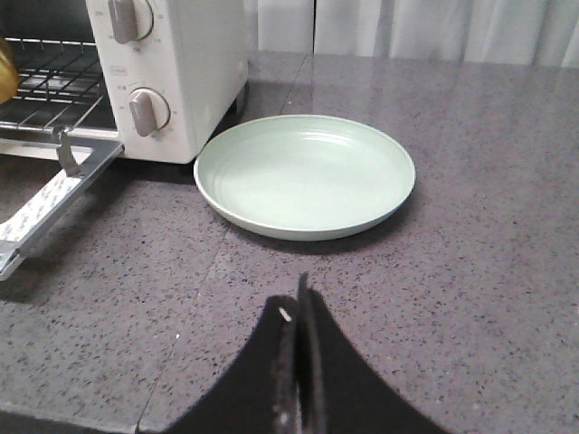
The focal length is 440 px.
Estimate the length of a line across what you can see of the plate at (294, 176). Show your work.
Physical size ≈ 18.7 cm
Edges: (194, 178), (414, 178)
Apparent size = 414 − 194 = 220 px
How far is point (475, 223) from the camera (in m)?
0.38
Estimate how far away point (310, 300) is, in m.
0.11
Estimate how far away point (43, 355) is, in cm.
27.1
